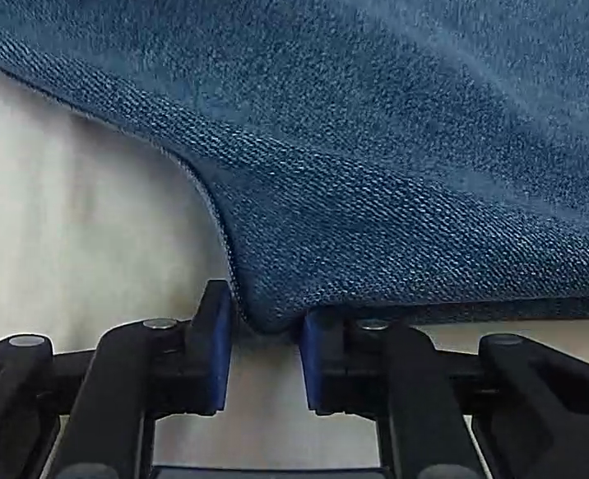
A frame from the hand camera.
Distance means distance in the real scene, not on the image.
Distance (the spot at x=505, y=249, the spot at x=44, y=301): 12.5 centimeters
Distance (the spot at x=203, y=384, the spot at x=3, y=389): 3.3 centimeters
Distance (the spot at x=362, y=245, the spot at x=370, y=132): 3.5 centimeters
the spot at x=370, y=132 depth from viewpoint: 16.7 centimeters
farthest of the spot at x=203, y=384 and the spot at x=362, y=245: the spot at x=362, y=245
